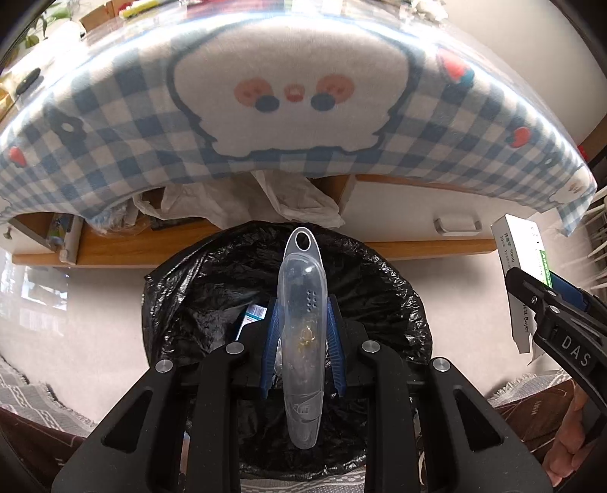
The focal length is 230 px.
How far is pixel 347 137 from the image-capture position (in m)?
0.11

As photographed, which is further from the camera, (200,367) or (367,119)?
(367,119)

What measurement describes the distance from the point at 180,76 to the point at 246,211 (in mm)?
208

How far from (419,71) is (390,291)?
0.714 feet

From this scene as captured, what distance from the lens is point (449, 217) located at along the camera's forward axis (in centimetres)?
28.6

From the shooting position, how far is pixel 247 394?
64 mm

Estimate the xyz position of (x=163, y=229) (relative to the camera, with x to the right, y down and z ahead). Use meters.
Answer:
(-0.221, -0.032, 0.328)

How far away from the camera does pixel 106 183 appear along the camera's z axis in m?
0.11

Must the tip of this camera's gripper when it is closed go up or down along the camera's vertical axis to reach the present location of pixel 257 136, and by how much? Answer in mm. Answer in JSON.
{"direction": "up", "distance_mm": 92}

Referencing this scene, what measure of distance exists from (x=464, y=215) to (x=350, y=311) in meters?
0.23

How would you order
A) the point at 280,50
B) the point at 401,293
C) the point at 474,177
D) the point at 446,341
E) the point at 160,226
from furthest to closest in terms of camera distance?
1. the point at 446,341
2. the point at 160,226
3. the point at 401,293
4. the point at 474,177
5. the point at 280,50

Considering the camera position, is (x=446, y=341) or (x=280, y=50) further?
(x=446, y=341)

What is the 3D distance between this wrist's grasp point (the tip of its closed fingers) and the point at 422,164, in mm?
121

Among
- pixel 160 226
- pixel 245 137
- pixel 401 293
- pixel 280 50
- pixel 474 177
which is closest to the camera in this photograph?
pixel 280 50

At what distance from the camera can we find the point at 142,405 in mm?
47

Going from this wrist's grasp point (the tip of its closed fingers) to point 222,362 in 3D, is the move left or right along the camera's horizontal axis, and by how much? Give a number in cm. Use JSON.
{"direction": "left", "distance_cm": 2.6}

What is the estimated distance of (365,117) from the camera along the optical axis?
97 millimetres

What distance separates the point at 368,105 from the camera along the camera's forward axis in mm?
90

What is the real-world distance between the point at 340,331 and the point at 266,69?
4.30 inches

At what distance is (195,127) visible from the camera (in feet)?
0.31

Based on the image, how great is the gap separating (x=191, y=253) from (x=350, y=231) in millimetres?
199

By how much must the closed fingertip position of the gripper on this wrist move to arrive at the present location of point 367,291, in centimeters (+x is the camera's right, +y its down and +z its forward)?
(8.1, 1.7, 14.4)

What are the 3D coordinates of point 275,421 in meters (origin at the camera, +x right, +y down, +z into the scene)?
(-0.036, 0.240, 0.259)

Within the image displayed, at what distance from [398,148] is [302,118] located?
0.06 meters

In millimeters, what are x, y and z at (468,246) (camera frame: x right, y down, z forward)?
(334, -5, 379)

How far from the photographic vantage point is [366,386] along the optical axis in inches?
2.51

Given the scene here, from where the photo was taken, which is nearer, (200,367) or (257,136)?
(200,367)
